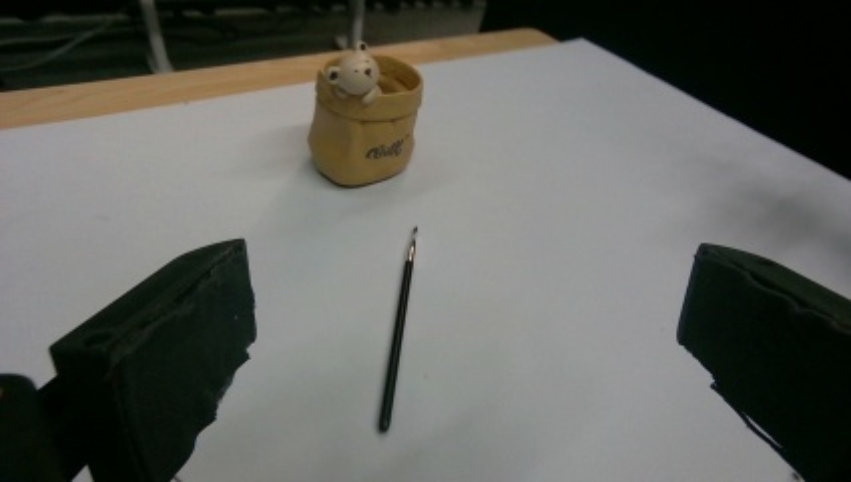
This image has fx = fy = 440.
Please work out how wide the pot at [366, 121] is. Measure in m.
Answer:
0.076 m
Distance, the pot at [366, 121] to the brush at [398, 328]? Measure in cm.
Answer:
14.8 cm
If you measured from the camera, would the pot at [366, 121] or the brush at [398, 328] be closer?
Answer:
the brush
